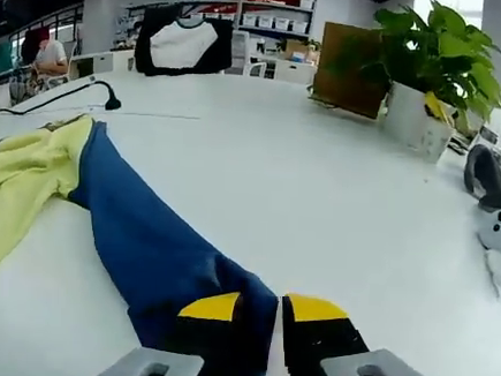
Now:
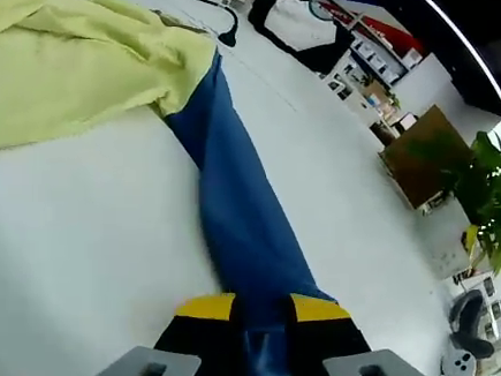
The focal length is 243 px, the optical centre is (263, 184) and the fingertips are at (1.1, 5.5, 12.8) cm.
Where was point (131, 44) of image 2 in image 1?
[32, 164]
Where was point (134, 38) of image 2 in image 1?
[30, 160]
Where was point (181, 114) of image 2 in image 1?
[78, 188]
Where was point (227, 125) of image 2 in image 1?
[107, 175]
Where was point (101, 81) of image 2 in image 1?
[20, 202]
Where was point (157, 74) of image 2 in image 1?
[53, 173]
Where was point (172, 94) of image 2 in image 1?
[62, 180]
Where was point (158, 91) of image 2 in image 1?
[50, 186]
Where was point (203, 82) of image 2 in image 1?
[83, 156]
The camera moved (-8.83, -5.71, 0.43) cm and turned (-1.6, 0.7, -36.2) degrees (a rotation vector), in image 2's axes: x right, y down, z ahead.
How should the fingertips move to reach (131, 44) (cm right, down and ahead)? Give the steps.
Match in image 1: (32, 164)
Lens distortion: too large to triangulate
Depth ≈ 18.5 cm
Right of the camera ≈ -13.1 cm
Down from the camera ≈ -13.9 cm
From the fingertips = (right, down, depth) − fingertips = (-13.1, -13.9, 18.5) − (1.1, 5.5, 12.8) = (-14.2, -19.4, 5.7) cm
Would the fingertips close on that exact spot? no
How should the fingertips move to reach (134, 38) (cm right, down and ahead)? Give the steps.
Match in image 1: (30, 160)
Lens distortion: too large to triangulate
Depth ≈ 18.5 cm
Right of the camera ≈ -13.0 cm
Down from the camera ≈ -14.6 cm
From the fingertips = (right, down, depth) − fingertips = (-13.0, -14.6, 18.5) − (1.1, 5.5, 12.8) = (-14.1, -20.1, 5.7) cm
Would the fingertips close on that exact spot? no
